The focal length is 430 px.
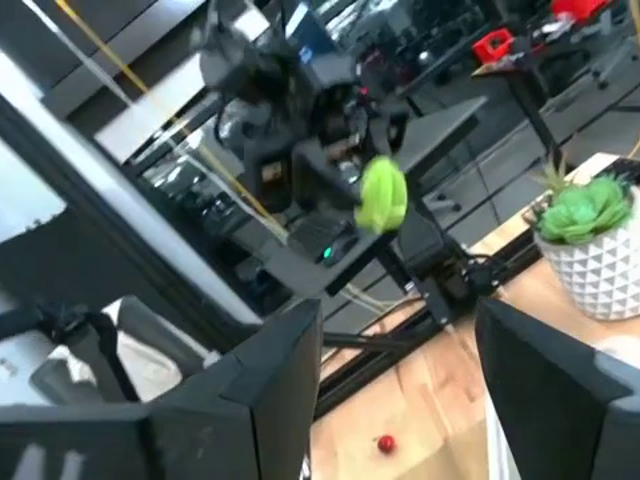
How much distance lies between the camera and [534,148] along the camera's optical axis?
3336 millimetres

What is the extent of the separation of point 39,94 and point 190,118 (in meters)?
1.12

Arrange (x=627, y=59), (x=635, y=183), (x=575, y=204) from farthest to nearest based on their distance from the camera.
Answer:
1. (x=627, y=59)
2. (x=635, y=183)
3. (x=575, y=204)

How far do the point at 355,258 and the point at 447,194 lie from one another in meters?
2.87

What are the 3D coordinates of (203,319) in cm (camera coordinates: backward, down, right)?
(-71.2, 12.7, -18.4)

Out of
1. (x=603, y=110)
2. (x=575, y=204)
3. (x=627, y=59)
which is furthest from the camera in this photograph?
(x=627, y=59)

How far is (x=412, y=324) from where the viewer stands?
30.60 inches

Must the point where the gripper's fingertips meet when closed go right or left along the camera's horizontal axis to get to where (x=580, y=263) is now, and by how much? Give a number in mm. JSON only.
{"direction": "right", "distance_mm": 286}

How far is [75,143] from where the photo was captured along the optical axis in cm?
365.4

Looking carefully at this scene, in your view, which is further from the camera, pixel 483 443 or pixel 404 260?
pixel 404 260

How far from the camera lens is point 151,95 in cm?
374.1

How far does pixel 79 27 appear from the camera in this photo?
3536 millimetres

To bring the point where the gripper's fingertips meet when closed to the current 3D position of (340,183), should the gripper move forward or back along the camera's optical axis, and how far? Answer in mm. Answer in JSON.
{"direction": "forward", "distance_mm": 306}

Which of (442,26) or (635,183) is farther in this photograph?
(442,26)

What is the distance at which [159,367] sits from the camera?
186.4 cm

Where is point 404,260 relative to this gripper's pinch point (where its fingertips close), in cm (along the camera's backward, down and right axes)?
(-63.0, 1.7, 12.6)

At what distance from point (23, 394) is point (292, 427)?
3145 millimetres

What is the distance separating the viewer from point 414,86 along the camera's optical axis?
3.86m

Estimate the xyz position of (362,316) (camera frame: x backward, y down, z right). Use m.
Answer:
(-2.822, 0.502, 0.283)

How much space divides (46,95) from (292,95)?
12.962 ft

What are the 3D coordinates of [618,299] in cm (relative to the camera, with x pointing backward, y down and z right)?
(-48.2, 7.1, 35.8)

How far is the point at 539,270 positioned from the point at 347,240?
612 millimetres

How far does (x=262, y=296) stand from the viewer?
169.56 inches

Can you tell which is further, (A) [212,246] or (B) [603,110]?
(A) [212,246]

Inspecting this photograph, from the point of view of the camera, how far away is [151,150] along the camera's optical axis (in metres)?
3.83

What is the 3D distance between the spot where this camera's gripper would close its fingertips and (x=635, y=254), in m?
0.48

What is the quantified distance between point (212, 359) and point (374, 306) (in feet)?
3.96
